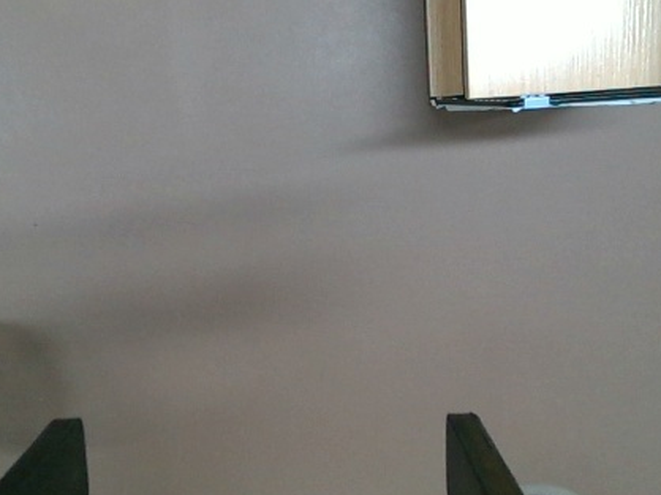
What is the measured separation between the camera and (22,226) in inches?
24.56

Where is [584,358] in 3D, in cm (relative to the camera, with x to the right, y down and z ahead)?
(27.4, 11.9, 67.7)

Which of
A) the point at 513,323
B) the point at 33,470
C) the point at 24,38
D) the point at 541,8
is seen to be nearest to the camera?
the point at 33,470

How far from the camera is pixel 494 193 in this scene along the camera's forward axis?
63.3cm

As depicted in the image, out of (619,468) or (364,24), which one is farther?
(619,468)

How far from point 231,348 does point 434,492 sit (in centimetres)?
28.2

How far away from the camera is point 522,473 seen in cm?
70.6

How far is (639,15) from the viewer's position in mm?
446

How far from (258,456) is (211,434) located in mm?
58

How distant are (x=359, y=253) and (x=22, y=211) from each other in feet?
1.16

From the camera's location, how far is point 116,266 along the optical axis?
2.089 ft

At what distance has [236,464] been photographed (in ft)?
2.27

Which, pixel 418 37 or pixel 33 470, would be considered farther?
pixel 418 37

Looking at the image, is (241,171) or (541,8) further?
(241,171)

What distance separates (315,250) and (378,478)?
0.27 meters

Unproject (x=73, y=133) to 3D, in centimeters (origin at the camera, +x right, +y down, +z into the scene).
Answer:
(-26.2, -11.6, 60.4)

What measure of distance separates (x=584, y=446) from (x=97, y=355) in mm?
545

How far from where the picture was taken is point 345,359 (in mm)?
669

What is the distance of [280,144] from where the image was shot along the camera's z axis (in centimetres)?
61.3

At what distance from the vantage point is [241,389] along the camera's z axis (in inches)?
26.48

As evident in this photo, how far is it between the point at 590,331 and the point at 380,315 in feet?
0.75

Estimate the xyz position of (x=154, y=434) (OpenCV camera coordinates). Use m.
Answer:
(-0.195, 0.205, 0.682)

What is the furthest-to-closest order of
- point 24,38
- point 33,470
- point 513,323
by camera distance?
point 513,323
point 24,38
point 33,470
